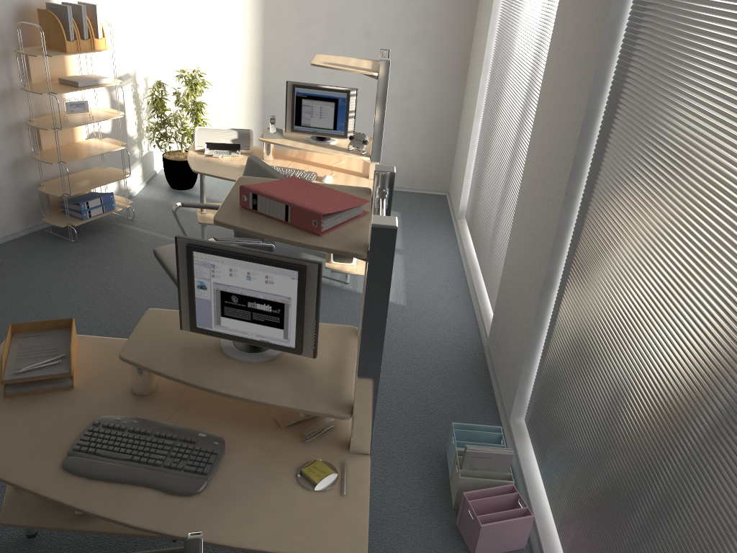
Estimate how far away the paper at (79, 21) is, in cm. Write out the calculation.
Edge pixels: (65, 2), (86, 40)
Actual size ≈ 31.0 cm
Apparent size = √((86 − 65)² + (40 − 2)²) = 43 px
Focal length ≈ 640 px
Depth = focal length × actual size / apparent size = 640 × 31.0 / 43 = 461.4 cm
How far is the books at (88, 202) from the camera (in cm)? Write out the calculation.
Edge pixels: (68, 206), (113, 194)
Actual size ≈ 37.7 cm
Apparent size = √((113 − 68)² + (206 − 194)²) = 47 px
Depth = focal length × actual size / apparent size = 640 × 37.7 / 47 = 513.4 cm
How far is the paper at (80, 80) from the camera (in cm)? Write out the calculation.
Edge pixels: (59, 82), (109, 78)
Actual size ≈ 37.4 cm
Apparent size = √((109 − 59)² + (82 − 78)²) = 50 px
Depth = focal length × actual size / apparent size = 640 × 37.4 / 50 = 478.7 cm
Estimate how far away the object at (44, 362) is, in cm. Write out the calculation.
Edge pixels: (16, 372), (65, 356)
Actual size ≈ 18.9 cm
Apparent size = √((65 − 16)² + (372 − 356)²) = 52 px
Depth = focal length × actual size / apparent size = 640 × 18.9 / 52 = 232.6 cm
